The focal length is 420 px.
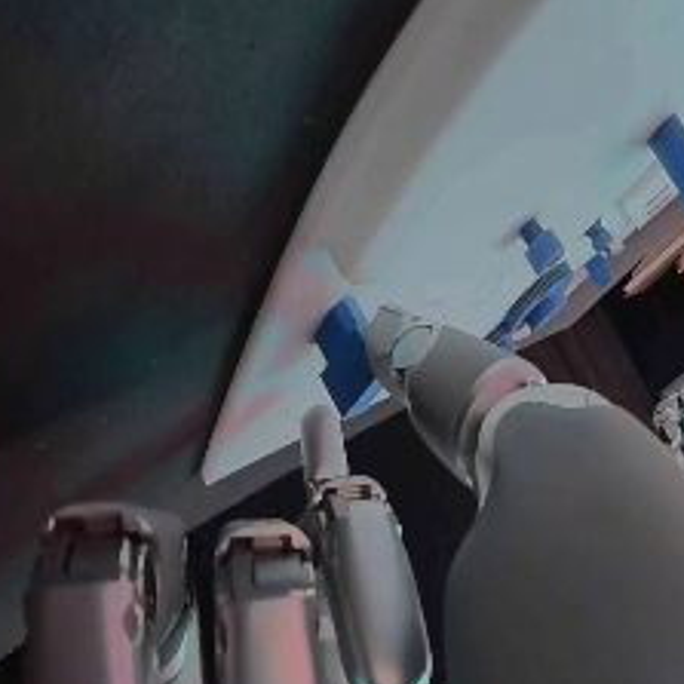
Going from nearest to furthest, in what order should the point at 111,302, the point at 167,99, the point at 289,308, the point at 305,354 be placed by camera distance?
the point at 167,99 → the point at 111,302 → the point at 289,308 → the point at 305,354

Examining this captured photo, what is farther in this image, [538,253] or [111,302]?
[538,253]

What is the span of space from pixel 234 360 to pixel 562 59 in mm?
115

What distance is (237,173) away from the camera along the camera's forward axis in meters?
0.086

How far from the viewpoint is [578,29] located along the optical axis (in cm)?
6.9

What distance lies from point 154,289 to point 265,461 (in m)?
0.162

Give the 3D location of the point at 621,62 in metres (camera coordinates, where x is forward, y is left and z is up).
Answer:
(0.084, -0.065, 0.062)

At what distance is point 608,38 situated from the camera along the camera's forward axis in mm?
75

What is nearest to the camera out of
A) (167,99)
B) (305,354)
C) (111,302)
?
(167,99)

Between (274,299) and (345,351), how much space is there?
0.029 meters

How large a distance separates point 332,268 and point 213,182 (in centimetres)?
4.5

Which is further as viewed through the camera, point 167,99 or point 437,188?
point 437,188

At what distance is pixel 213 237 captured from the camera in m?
0.095

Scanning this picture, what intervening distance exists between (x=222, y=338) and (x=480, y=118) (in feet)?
0.280

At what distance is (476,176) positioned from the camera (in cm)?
9.8

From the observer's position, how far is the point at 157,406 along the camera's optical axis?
12.8 centimetres

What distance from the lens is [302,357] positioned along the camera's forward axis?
0.153 m

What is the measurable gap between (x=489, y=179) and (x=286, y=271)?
0.183ft

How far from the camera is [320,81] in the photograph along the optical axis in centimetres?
8.1

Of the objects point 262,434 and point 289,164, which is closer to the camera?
point 289,164

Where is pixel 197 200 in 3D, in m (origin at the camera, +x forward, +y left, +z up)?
(0.085, 0.030, 0.024)

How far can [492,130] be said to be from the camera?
8.5 centimetres

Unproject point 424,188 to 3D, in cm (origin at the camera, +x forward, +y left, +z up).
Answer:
(9.0, -1.7, 2.8)
